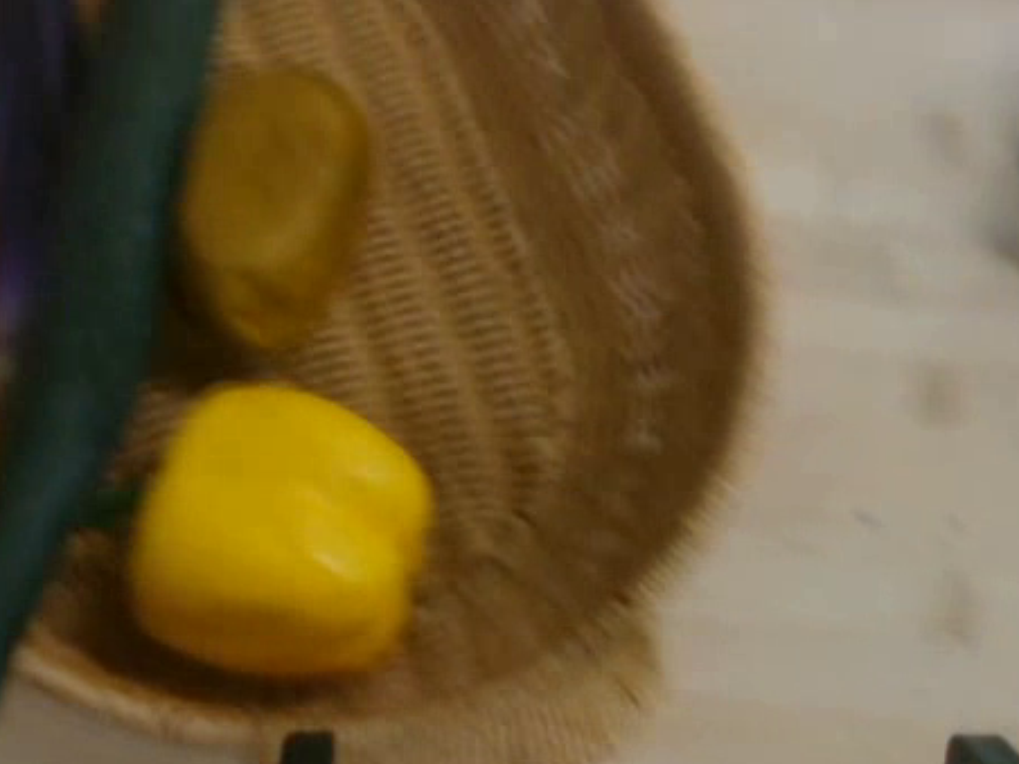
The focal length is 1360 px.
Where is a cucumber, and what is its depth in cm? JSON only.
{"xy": [91, 334], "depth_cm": 37.5}
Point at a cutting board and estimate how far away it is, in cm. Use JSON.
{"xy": [907, 582], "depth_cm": 42.3}
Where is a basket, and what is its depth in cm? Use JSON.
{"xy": [542, 323], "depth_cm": 44.5}
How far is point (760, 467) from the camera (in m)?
0.436
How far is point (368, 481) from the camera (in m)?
0.364
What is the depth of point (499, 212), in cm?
45.6
